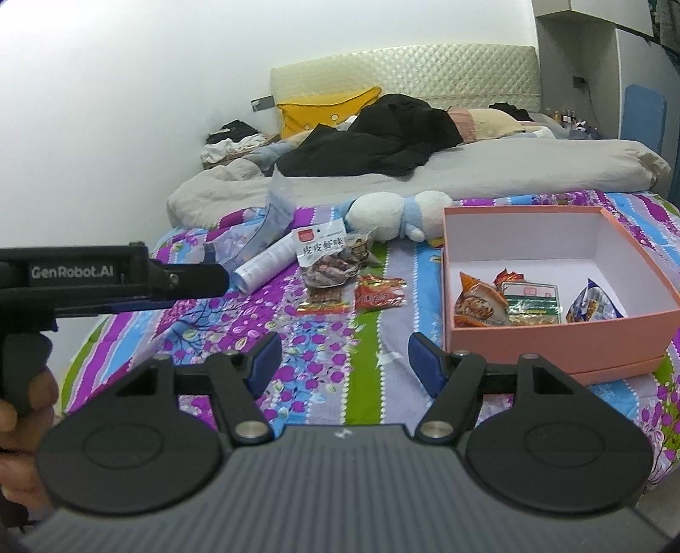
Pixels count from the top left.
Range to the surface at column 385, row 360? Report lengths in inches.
16.8in
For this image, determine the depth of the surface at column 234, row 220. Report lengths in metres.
0.831m
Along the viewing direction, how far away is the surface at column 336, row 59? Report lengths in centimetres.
171.3cm
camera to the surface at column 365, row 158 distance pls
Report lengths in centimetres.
92.7cm
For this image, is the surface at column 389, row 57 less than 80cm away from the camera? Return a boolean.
false
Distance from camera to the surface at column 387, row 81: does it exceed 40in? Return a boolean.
true
